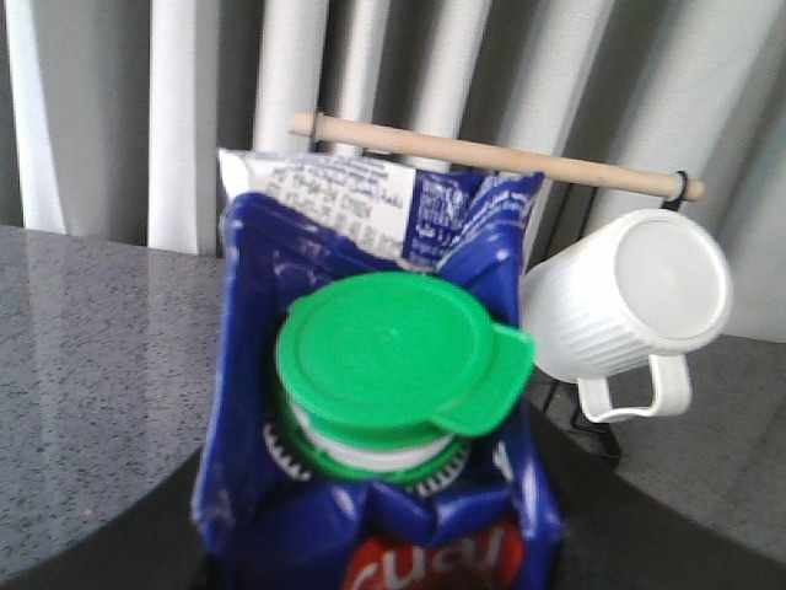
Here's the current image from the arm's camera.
- The cup near x=636, y=295 — how wide is it in reality?
- 11.3 centimeters
- So how far away from us is the cup near x=636, y=295 in this picture?
- 29.4 centimeters
